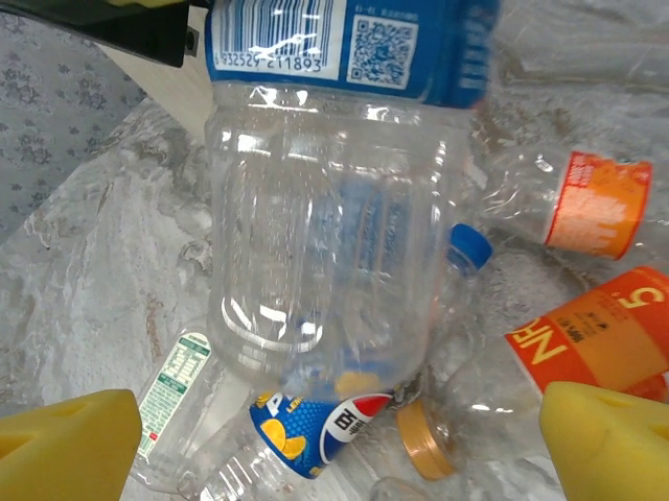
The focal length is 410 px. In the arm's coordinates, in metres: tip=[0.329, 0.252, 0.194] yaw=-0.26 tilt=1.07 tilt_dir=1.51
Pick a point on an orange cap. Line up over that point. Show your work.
Orange cap: at (433, 464)
Where the gripper would land: (441, 468)
Gap right in the image ≈ -0.003 m
Gap up in the image ≈ 0.001 m
Image right, in the arm's axes = (cos(yaw), sin(yaw)) = (cos(-0.26), sin(-0.26)) = (0.966, -0.257)
Image up, in the arm's axes = (-sin(yaw), cos(yaw)) = (0.257, 0.966)
Move = gap right × image right + gap up × image up = -0.003 × (0.966, -0.257) + 0.001 × (0.257, 0.966) = (-0.003, 0.002) m
Target = tip + move = (0.329, 0.252) + (-0.003, 0.002) = (0.326, 0.254) m
Length of the move = √((-0.003)² + 0.002²) = 0.004 m
Lined up already (within 0.02 m)? 0.004 < 0.02, so yes
